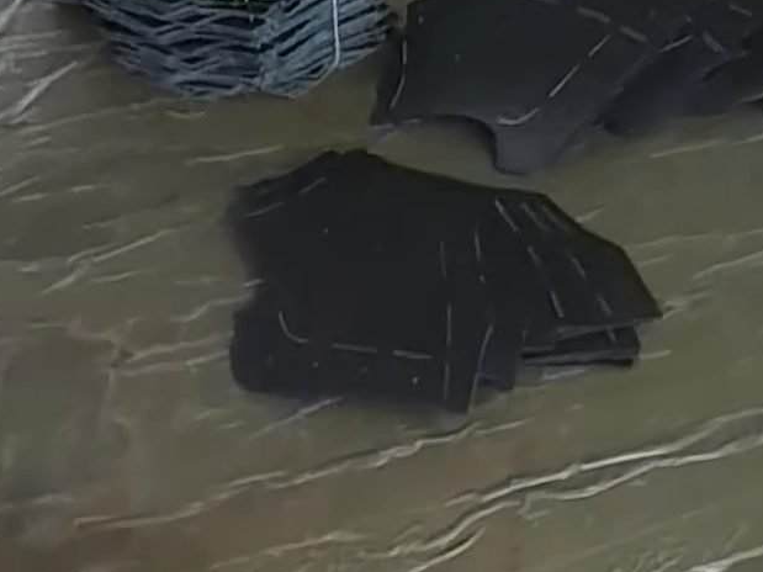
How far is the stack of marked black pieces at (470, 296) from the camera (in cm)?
38.5
